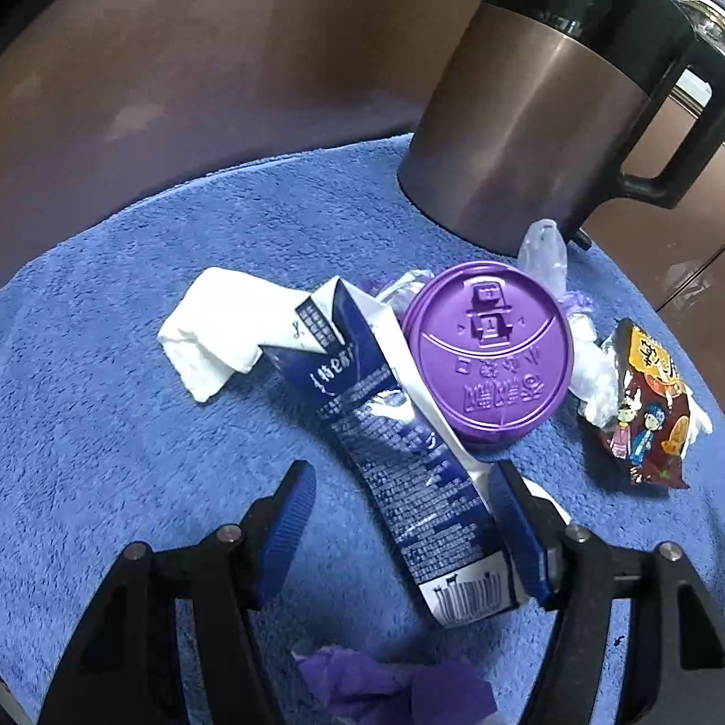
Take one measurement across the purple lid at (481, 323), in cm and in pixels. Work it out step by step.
Real span ≈ 7.4 cm
Endpoints: (450, 267), (538, 426)
Apparent span = √((538 - 450)² + (426 - 267)²) = 182 px
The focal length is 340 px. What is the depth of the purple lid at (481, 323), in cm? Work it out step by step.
Distance = focal length · real span / apparent span = 340 · 7.4 / 182 = 13.8 cm
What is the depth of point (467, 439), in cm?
13.4
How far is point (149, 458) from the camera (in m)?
0.11
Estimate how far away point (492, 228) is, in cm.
21.4
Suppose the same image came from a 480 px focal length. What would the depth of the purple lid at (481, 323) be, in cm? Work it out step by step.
Distance = focal length · real span / apparent span = 480 · 7.4 / 182 = 19.5 cm
